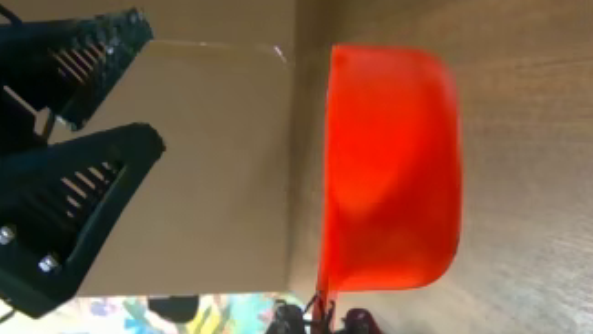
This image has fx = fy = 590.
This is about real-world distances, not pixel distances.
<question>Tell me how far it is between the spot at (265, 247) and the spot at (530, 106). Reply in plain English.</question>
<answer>0.709 metres or so.</answer>
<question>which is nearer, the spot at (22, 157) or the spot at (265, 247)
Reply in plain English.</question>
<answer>Should be the spot at (22, 157).</answer>
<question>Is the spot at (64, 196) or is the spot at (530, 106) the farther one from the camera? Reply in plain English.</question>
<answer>The spot at (530, 106) sits farther back.</answer>
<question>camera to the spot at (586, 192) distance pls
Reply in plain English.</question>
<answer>Its depth is about 0.318 metres.</answer>
